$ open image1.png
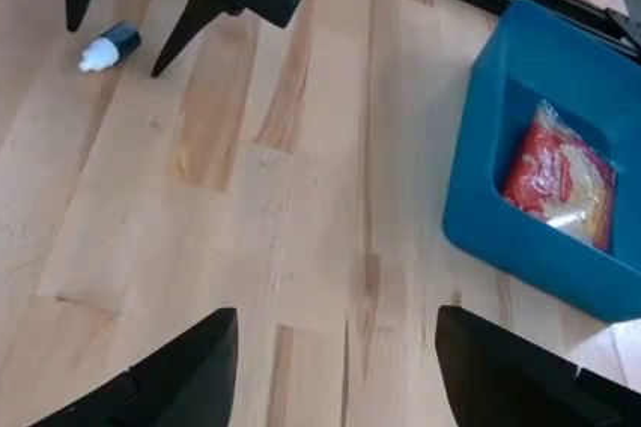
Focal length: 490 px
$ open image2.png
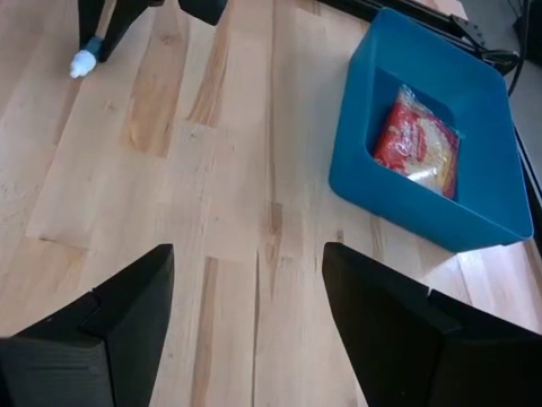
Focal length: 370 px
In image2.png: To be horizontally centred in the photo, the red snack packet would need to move left.
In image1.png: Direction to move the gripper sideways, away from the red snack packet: left.
